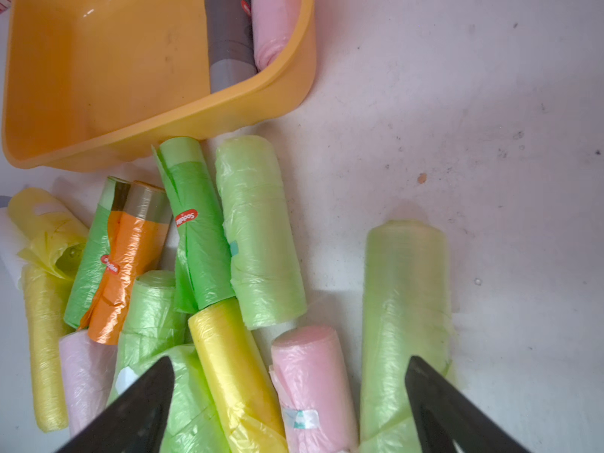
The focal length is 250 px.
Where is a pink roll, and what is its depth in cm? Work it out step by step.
Pixel: (312, 384)
Endpoints: (279, 399), (349, 384)
Size in the image = √((349 − 279)² + (399 − 384)²) = 72 px
True size ≈ 4.8 cm
Depth = focal length × true size / size in the image = 250 × 4.8 / 72 = 16.7 cm
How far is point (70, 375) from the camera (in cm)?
24.7
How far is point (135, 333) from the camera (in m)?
0.219
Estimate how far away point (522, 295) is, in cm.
16.6
